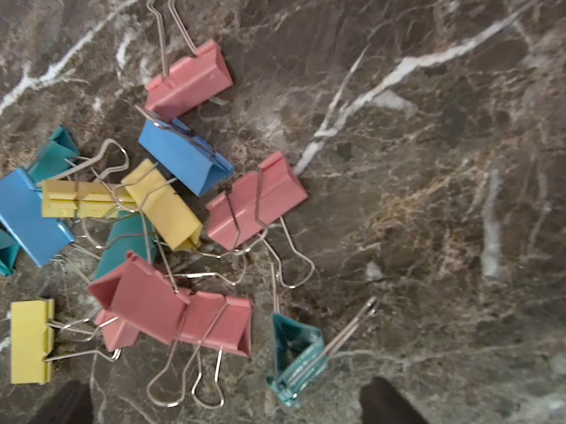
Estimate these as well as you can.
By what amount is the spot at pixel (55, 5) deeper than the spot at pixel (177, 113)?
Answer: Something like 0.037 m.
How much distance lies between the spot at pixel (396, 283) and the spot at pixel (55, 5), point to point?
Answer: The distance is about 0.295 m.
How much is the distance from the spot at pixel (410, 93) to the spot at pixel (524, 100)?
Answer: About 0.043 m.
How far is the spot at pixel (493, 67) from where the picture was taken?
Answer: It's roughly 0.174 m from the lens.
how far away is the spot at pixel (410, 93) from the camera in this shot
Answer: The camera is 0.182 m from the spot at pixel (410, 93).
